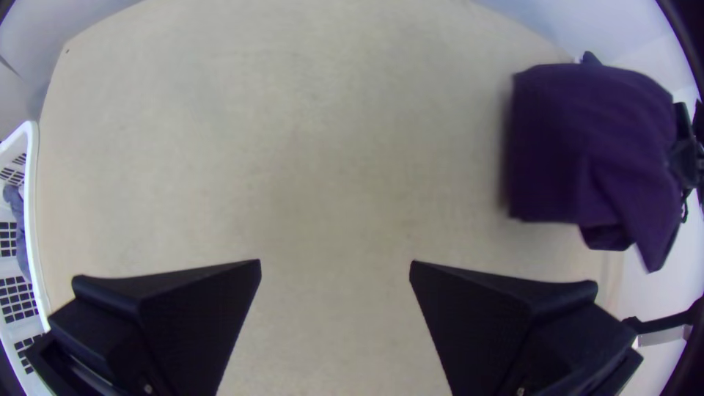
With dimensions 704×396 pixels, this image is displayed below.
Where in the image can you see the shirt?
(587, 147)

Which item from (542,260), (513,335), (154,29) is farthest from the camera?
(542,260)

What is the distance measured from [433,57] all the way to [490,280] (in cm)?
25.2

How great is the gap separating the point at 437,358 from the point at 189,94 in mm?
338

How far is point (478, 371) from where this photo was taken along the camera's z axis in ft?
0.172

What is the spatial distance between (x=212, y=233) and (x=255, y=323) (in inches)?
3.05

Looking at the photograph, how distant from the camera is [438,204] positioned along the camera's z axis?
211 millimetres

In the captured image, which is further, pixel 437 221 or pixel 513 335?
pixel 437 221

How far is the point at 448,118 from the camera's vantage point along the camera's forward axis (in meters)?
0.221

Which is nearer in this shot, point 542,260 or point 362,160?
point 362,160

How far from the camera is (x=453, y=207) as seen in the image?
214 mm

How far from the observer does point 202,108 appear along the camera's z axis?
0.180 meters

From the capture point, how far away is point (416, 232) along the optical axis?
20.5 centimetres

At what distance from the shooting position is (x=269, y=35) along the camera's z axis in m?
0.195

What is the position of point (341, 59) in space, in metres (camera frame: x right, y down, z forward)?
(0.007, -0.131, 0.205)

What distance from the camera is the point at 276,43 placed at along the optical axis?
0.641ft

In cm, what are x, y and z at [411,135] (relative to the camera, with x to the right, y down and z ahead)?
(6.9, -6.0, 21.1)

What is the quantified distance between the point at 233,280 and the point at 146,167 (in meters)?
0.159
